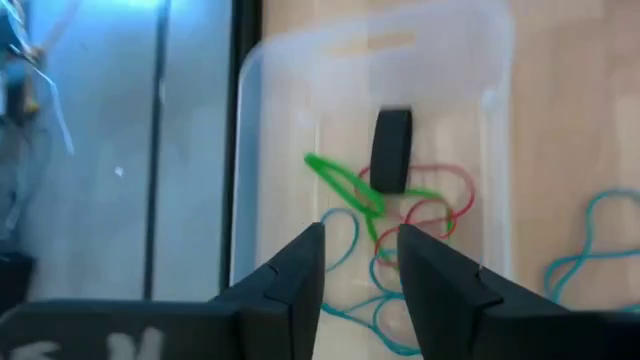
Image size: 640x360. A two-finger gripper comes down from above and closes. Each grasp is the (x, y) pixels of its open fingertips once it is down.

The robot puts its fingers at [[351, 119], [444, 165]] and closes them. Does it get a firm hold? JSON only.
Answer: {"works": true}

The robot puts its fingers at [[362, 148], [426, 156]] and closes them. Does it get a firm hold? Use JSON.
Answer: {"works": true}

